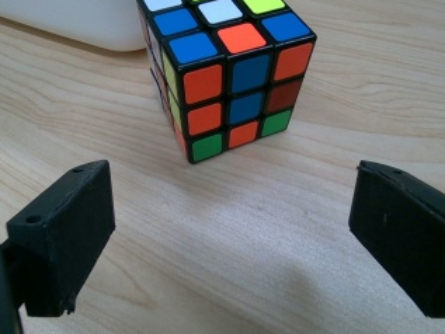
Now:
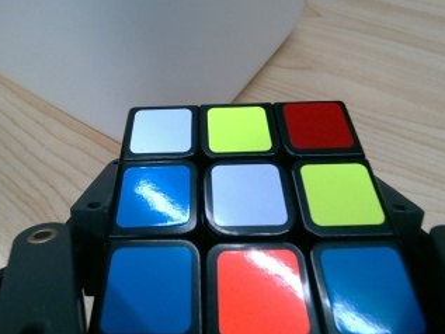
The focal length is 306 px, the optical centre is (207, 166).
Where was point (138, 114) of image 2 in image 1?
out of view
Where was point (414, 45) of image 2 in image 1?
out of view
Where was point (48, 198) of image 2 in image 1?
[29, 97]
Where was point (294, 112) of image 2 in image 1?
out of view
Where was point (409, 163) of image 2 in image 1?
[339, 45]
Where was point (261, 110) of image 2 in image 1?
out of view
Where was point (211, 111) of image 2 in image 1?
out of view
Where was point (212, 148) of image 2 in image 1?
out of view
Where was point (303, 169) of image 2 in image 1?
out of view
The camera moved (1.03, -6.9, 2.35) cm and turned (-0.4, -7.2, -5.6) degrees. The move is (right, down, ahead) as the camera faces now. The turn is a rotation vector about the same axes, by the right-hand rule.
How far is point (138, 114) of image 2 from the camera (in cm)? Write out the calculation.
Same point in image 1: out of view, so can't triangulate
Depth ~ 8.9 cm
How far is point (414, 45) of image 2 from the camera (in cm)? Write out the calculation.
Same point in image 1: out of view, so can't triangulate
Depth ~ 21.2 cm
